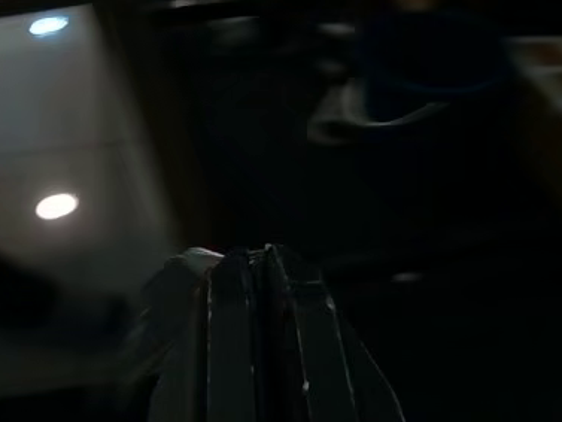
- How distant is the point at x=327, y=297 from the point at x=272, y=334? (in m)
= 0.010
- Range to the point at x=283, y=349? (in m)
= 0.083
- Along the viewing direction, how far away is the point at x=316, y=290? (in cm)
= 9.1
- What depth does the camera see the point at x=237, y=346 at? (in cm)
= 7.9
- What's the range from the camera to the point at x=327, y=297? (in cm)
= 9.0
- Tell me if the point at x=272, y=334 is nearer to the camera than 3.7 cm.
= No
